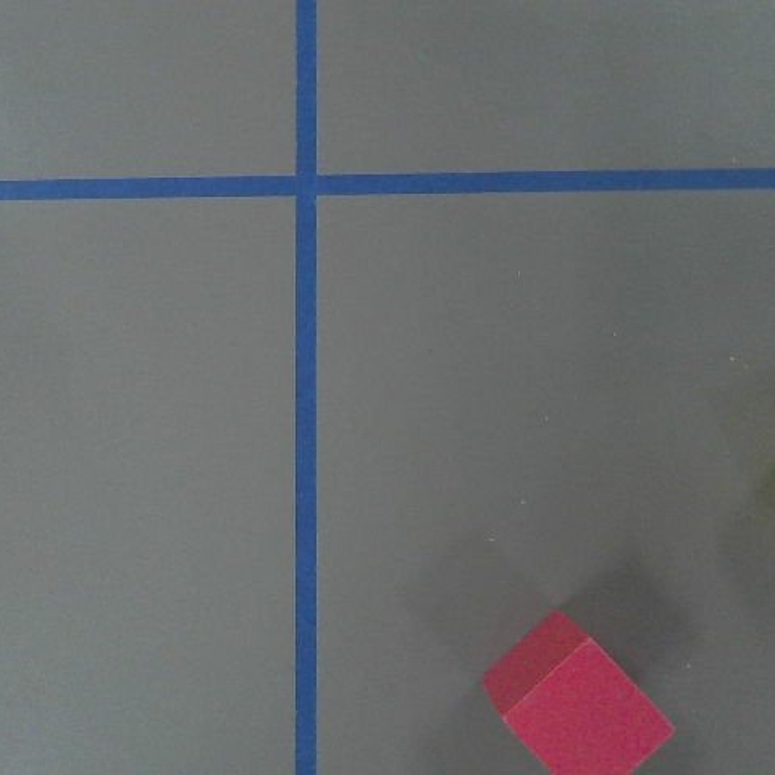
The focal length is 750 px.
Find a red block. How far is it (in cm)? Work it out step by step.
Position in the image: (567, 701)
Endpoints: (531, 748), (617, 667)
Size in pixels = √((617 - 531)² + (748 - 667)²) = 118 px
True size ≈ 4.7 cm
Depth = focal length · true size / size in pixels = 750 · 4.7 / 118 = 29.9 cm
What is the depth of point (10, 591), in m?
0.368
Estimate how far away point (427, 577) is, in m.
0.357
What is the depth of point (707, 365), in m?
0.352
